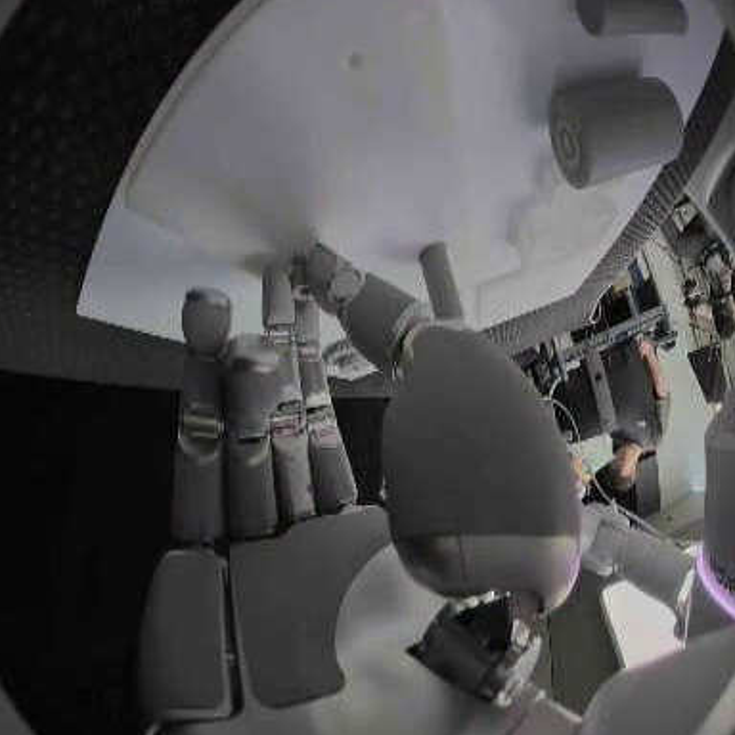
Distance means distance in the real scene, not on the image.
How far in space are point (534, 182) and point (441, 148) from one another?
0.07m

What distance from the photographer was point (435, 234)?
0.428 ft

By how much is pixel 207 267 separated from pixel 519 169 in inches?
6.51

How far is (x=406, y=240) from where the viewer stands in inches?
5.03

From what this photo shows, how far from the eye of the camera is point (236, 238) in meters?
0.09

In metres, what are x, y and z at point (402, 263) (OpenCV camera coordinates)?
(0.021, -0.049, 0.145)

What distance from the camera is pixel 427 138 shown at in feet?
0.26

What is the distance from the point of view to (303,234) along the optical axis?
105 mm

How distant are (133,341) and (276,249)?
0.16m

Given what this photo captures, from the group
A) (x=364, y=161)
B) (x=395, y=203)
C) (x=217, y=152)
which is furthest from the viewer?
(x=395, y=203)

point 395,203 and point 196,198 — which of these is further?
point 395,203

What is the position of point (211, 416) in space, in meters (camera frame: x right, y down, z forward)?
(-0.054, 0.014, 0.078)

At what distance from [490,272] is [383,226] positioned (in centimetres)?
13.1

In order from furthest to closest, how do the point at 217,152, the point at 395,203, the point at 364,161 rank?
the point at 395,203, the point at 364,161, the point at 217,152

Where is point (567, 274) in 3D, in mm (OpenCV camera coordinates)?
(225, -82, 230)

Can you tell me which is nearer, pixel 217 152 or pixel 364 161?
pixel 217 152

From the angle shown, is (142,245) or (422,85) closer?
(422,85)

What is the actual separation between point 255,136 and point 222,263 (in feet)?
0.22

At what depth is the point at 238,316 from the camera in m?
0.17

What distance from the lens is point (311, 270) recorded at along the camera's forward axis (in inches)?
4.34

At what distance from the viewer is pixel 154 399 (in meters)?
0.27

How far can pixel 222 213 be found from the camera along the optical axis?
0.264 ft

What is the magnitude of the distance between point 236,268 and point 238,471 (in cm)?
8.4
